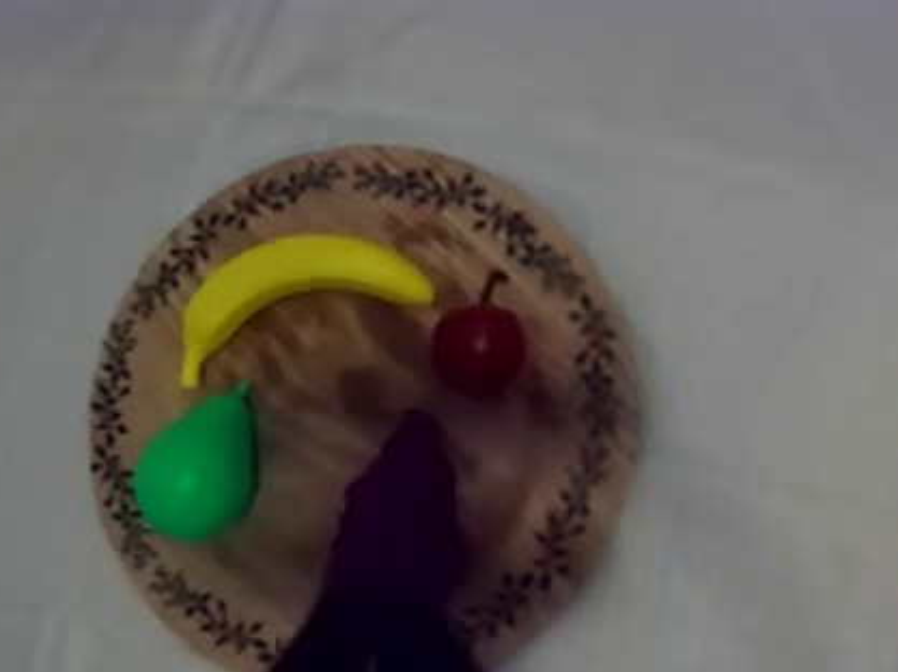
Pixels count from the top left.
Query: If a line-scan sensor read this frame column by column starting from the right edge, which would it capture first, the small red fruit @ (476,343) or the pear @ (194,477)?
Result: The small red fruit.
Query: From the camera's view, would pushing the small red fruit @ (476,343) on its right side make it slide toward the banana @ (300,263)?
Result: Yes.
